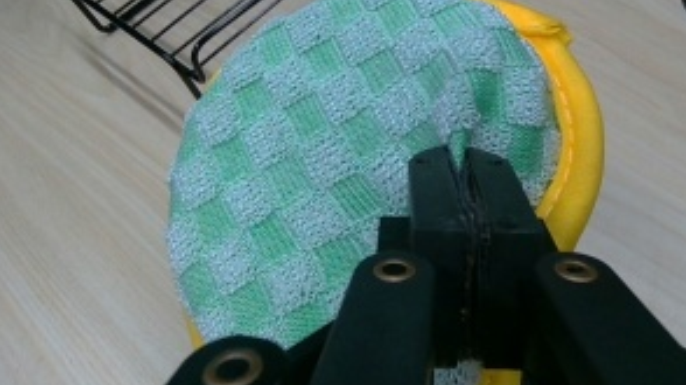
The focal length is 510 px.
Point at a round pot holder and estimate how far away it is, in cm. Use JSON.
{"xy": [360, 159], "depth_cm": 11.8}
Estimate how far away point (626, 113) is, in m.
0.271
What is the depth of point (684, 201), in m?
0.244
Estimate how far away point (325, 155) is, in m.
0.121
